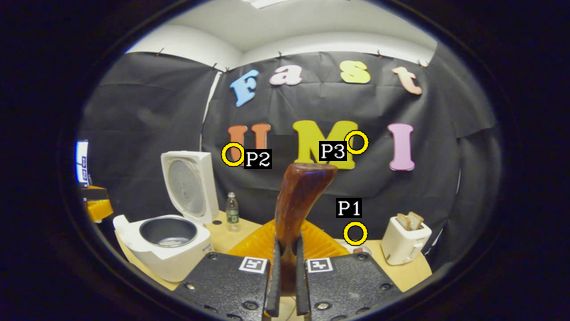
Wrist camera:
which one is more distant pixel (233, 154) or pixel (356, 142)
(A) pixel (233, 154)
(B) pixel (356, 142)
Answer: (A)
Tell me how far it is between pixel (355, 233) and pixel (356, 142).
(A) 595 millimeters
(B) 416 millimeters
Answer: (A)
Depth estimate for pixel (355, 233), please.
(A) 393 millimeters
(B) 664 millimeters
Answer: (B)
